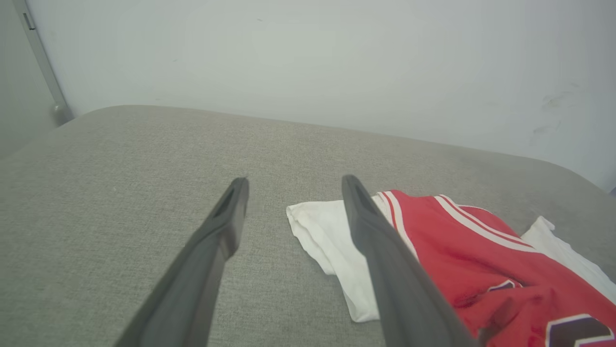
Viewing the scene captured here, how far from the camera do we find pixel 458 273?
0.214 m

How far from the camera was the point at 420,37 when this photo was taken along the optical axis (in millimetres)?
550

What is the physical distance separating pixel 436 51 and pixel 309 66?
313 millimetres

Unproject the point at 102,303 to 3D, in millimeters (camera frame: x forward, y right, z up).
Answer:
(172, -156, -105)

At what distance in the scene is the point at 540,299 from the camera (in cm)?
17.0

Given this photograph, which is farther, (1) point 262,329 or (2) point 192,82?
(2) point 192,82

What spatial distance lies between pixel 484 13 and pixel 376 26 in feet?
0.832

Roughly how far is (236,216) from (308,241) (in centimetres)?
16.2

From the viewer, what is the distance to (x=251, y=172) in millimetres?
312

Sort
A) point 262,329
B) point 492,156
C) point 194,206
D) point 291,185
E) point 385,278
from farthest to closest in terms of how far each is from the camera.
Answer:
point 492,156 → point 291,185 → point 194,206 → point 262,329 → point 385,278

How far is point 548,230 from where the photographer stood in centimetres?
29.1

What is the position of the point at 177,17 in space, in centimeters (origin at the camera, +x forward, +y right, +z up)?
(52.3, -29.3, 33.8)

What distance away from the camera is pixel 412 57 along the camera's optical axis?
0.575 m

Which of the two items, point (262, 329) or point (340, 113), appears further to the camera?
point (340, 113)

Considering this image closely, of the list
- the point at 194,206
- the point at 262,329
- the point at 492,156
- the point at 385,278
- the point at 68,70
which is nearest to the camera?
the point at 385,278

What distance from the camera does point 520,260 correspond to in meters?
0.222

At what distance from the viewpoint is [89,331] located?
15.8cm

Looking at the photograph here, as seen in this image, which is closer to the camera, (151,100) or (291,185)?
(291,185)

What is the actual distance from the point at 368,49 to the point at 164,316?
0.627m

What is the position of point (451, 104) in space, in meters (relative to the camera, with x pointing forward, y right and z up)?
(0.644, 0.401, 0.171)

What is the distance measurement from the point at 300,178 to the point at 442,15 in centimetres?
52.5

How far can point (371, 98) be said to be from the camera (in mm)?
632

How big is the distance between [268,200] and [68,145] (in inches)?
11.87
